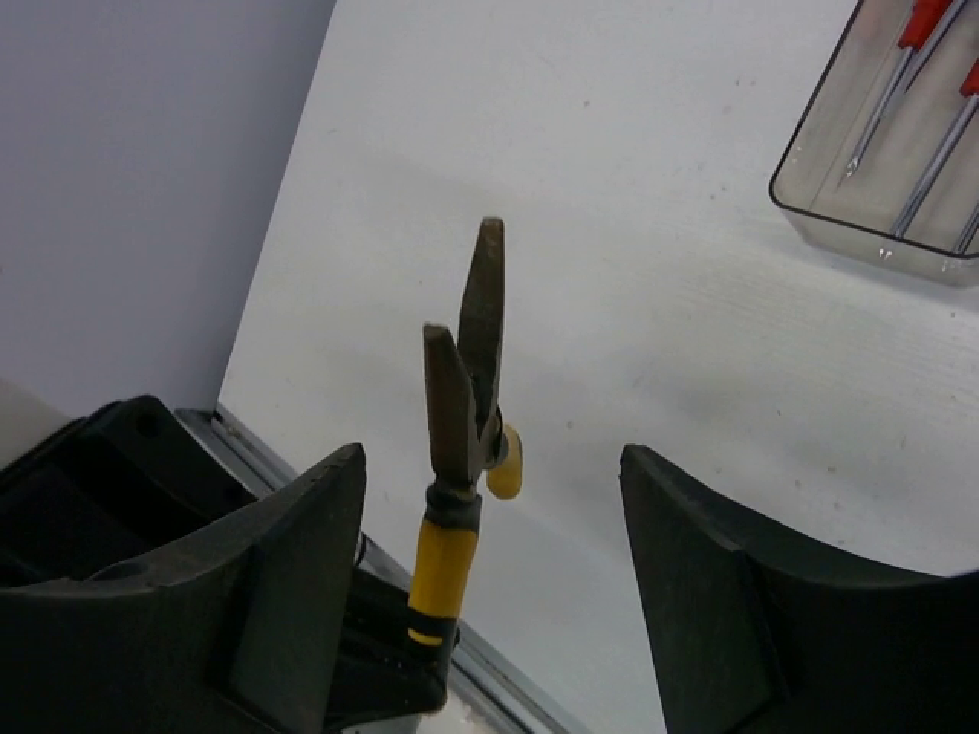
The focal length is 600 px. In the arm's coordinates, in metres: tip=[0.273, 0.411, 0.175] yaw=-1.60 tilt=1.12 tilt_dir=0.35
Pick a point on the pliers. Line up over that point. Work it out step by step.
Pliers: at (470, 439)
Spot straight below the gripper: (718, 461)
Offset right in the picture ≈ -0.004 m
Offset up in the picture ≈ 0.006 m
Picture right, in the arm's axes = (cos(yaw), sin(yaw)) = (cos(-1.60), sin(-1.60)) = (-0.029, -1.000)
Picture up, in the arm's axes = (-sin(yaw), cos(yaw)) = (1.000, -0.029)
Move = offset right × picture right + offset up × picture up = -0.004 × (-0.029, -1.000) + 0.006 × (1.000, -0.029) = (0.006, 0.004) m
Target = tip + move = (0.273, 0.411) + (0.006, 0.004) = (0.279, 0.415) m
Length of the move = √(0.006² + 0.004²) = 0.007 m
Already lined up (within 0.02 m)? 0.007 < 0.02, so yes
